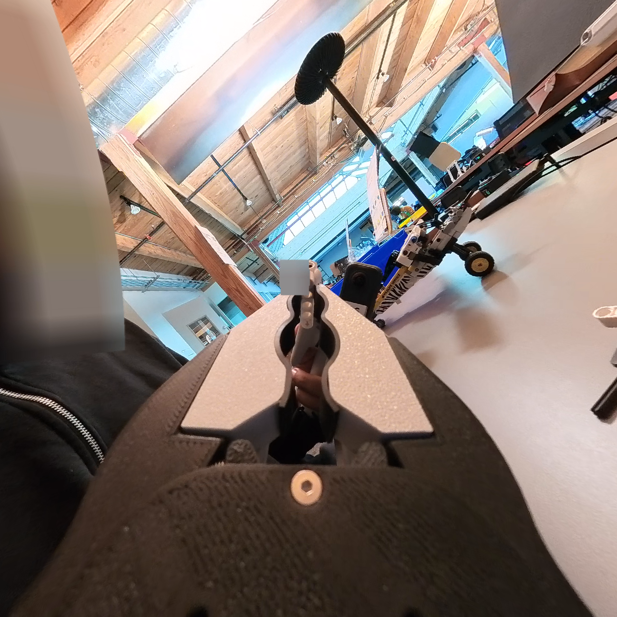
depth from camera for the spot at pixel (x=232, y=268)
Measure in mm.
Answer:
About 2145mm
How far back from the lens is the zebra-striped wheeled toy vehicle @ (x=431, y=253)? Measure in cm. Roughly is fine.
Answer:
About 36cm
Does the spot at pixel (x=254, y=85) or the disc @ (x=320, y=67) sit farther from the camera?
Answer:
The spot at pixel (x=254, y=85)
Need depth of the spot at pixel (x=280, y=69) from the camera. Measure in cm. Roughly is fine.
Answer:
About 227cm
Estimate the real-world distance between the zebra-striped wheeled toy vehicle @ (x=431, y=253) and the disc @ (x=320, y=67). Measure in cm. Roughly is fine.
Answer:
About 189cm
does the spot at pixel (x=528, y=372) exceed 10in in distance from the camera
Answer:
No
